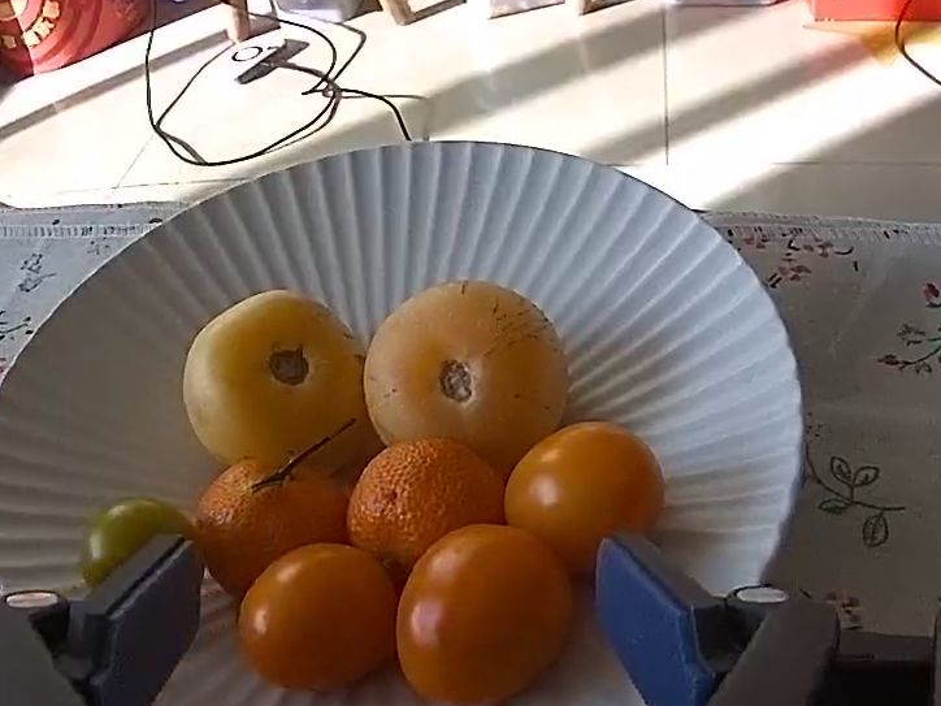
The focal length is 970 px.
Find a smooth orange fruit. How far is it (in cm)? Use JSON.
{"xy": [485, 613], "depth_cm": 17.0}
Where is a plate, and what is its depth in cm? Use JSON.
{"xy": [680, 278], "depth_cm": 24.2}
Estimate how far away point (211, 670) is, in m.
0.199
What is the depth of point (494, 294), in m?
0.230
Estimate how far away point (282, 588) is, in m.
0.185
